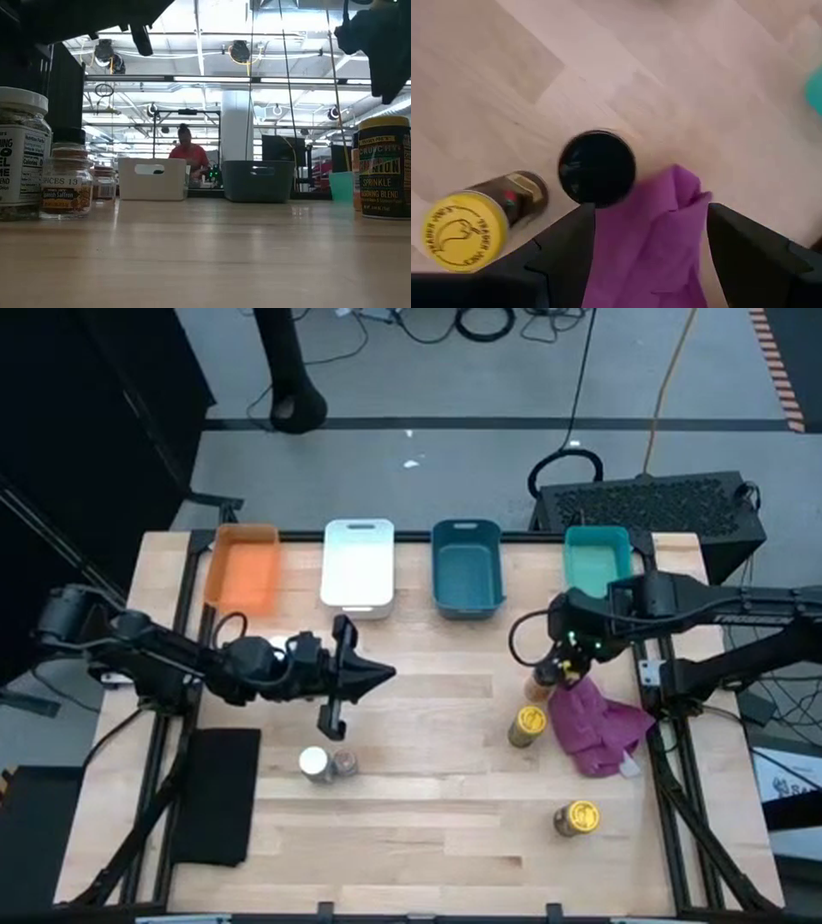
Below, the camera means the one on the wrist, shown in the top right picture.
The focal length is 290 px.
<question>What's the sideways correction so the jaws line up with the magenta cloth at (658,243)?</question>
<answer>right: 1.5 cm</answer>
<question>What's the forward offset of the yellow-lidded jar at (464,231) from the fingertips along the tool axis?</question>
<answer>5.0 cm</answer>
<question>How long is a straight line from the fingertips to the dark-lidded jar at (596,169)?</question>
<answer>6.1 cm</answer>
<question>Right or left: which way to slide the gripper toward the yellow-lidded jar at (464,231)?</question>
<answer>left</answer>
<question>What advance is still needed to bring the fingertips level with the magenta cloth at (658,243)?</question>
<answer>9.2 cm</answer>
<question>Compute the up-down displacement of the yellow-lidded jar at (464,231) from the gripper's pointing axis in the tool frame.</question>
<answer>down: 4.2 cm</answer>
